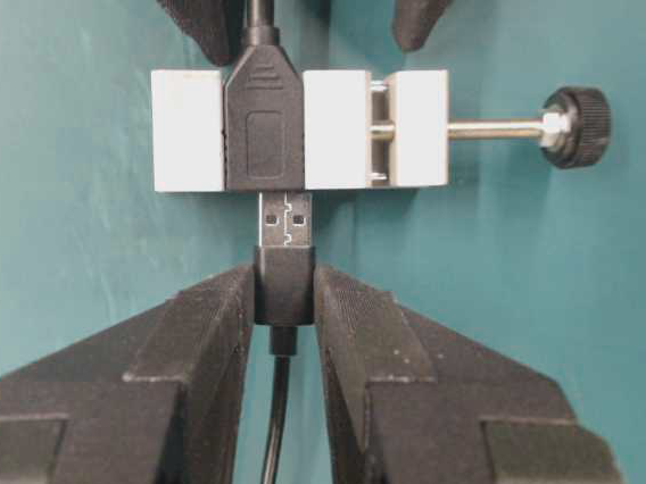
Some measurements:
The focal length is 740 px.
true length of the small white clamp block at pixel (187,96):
0.02 m
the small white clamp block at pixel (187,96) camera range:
0.14 m
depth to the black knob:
0.16 m
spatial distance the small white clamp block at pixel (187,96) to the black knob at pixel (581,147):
0.08 m
